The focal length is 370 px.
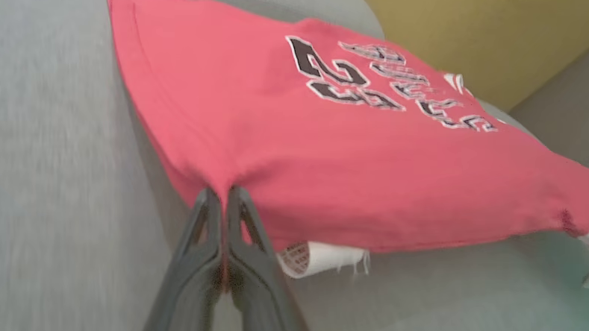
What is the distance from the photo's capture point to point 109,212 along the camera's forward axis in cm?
14.1

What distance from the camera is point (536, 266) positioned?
1.031 feet

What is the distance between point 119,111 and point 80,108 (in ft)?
0.065

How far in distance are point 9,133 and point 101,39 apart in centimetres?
10.4

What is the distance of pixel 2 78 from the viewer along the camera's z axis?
0.155 metres

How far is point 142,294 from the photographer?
0.128 metres

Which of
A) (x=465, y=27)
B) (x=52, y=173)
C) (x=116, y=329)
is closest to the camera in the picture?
(x=116, y=329)

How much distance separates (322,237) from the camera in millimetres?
160

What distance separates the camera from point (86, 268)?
4.82 inches

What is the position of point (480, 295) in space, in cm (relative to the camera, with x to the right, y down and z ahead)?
(11.2, 8.0, 24.6)

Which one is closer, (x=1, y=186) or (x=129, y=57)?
(x=1, y=186)

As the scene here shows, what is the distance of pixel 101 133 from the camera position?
166 millimetres

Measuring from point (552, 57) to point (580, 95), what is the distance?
0.127m

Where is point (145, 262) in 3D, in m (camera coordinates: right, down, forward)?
(-0.059, 0.039, 0.137)

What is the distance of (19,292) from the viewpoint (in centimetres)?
10.5

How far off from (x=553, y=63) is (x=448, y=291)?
27.32 inches

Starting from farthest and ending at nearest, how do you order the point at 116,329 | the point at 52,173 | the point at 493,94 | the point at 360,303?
the point at 493,94 > the point at 360,303 > the point at 52,173 > the point at 116,329

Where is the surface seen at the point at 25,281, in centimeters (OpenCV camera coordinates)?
(-9.1, 4.0, 10.8)

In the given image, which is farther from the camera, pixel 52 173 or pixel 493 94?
pixel 493 94

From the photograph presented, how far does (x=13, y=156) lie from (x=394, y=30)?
0.729 metres

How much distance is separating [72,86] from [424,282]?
0.730ft

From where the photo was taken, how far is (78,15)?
0.223 m

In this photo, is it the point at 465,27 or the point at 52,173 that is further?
the point at 465,27
